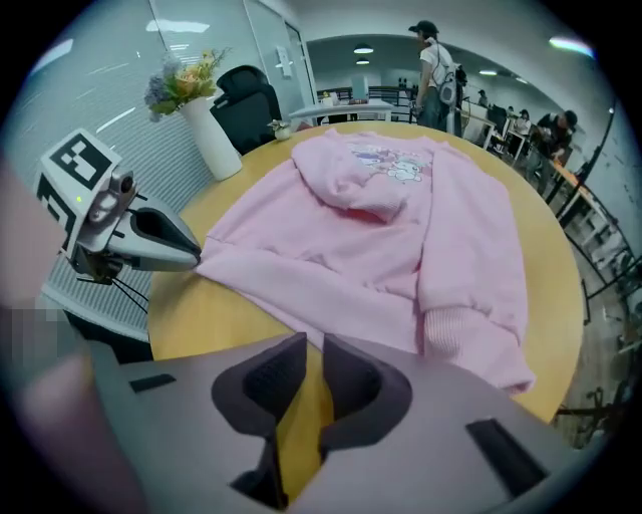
Operator: Which would the camera see as farther away: the spot at pixel 389,303 or the spot at pixel 242,241?
Robot: The spot at pixel 242,241.
Operator: What's the z-distance of the spot at pixel 205,192 from the camera?
Robot: 365 mm.
Operator: Distance between the spot at pixel 205,192 and the spot at pixel 342,321 please
Robot: 498 mm.
Operator: Say which is more distant from the camera: the spot at pixel 416,235 or the spot at pixel 414,277.
Robot: The spot at pixel 416,235.
Operator: What's the range from the camera to the spot at pixel 351,277?
Robot: 131 mm.
Operator: Give me the depth of the spot at pixel 342,321.
Robot: 114 mm.
